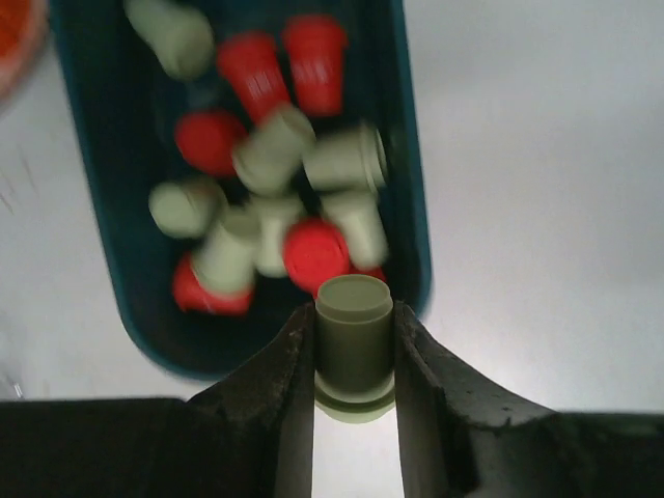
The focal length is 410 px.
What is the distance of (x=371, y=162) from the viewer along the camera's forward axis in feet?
0.720

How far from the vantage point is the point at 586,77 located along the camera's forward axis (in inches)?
9.41

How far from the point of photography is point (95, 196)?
0.205 m

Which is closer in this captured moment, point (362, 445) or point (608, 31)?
point (608, 31)

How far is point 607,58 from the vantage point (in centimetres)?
23.7

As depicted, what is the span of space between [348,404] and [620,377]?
237 millimetres

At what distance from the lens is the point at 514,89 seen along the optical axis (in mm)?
243

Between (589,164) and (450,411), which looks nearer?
(450,411)

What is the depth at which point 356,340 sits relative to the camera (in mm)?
117

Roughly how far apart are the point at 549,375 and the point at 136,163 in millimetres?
294

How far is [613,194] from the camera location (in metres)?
0.250

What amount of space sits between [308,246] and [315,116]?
7.9cm

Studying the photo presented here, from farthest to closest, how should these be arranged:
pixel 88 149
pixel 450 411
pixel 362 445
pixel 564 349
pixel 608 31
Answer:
pixel 362 445 > pixel 564 349 > pixel 608 31 > pixel 88 149 > pixel 450 411

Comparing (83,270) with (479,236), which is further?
(83,270)

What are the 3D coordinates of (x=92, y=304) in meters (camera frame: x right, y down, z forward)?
(-0.168, 0.038, 0.282)

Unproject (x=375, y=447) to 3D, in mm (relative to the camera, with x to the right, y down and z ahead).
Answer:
(30, 140, 287)

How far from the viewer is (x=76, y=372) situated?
0.963 feet

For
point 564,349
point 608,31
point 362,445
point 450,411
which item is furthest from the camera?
point 362,445

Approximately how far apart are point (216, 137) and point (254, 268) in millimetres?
75

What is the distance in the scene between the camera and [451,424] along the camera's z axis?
2.64 inches

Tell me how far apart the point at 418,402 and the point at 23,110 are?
30.2 cm

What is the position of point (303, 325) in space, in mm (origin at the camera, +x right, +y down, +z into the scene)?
(-8, 21, 114)

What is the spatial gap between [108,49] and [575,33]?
0.266 m
